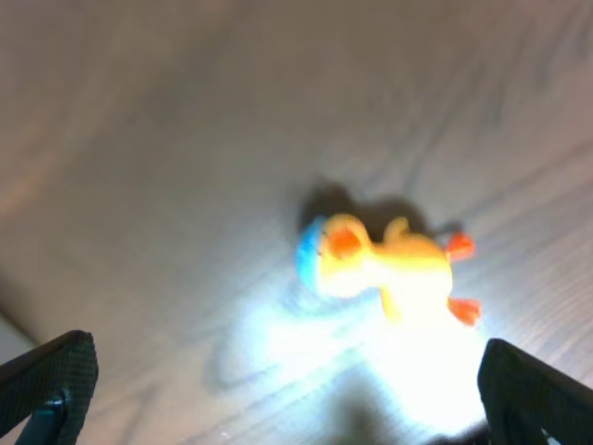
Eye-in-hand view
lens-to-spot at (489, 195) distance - 28.6 cm
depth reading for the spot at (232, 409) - 34.2 cm
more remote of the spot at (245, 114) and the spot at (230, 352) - the spot at (230, 352)
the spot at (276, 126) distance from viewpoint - 27.7 cm
